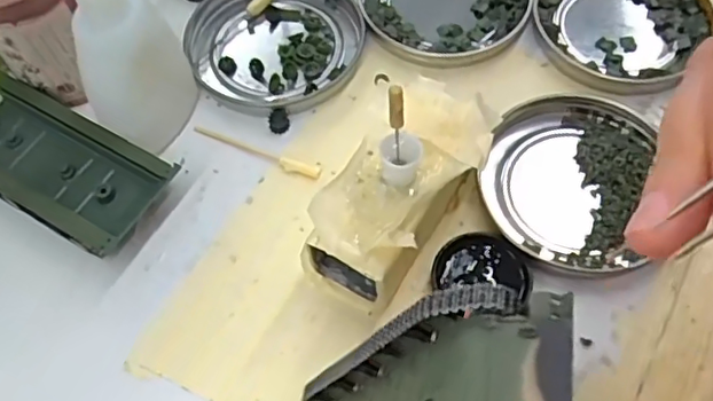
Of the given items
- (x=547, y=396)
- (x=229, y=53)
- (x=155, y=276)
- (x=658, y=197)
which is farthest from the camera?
(x=229, y=53)

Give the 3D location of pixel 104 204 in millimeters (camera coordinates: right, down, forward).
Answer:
(-99, 2, 271)

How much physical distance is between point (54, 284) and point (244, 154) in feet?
0.293

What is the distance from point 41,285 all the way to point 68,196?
36 millimetres

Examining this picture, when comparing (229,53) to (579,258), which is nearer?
(579,258)

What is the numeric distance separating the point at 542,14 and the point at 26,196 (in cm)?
23.6

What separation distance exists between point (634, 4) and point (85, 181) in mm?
258

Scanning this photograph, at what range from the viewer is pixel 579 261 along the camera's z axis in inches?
10.27

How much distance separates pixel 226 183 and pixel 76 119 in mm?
66

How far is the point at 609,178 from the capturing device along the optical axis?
273 millimetres

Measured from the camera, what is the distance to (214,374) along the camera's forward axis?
0.245 metres

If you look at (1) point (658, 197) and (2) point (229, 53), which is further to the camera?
(2) point (229, 53)

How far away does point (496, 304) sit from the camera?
12.8cm

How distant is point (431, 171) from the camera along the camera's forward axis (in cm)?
24.5

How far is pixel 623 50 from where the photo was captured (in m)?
0.307

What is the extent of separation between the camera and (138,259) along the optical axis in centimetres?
26.7

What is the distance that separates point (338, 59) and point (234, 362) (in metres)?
0.143

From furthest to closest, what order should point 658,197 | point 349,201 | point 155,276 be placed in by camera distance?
point 155,276, point 349,201, point 658,197

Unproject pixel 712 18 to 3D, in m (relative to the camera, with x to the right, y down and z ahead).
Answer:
(0.159, -0.081, 0.308)

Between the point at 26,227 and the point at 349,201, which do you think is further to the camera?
the point at 26,227

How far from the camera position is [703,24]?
305mm

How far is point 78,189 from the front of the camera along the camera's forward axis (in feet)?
0.899

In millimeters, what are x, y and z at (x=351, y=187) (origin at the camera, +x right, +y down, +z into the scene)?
(-2, -5, 242)
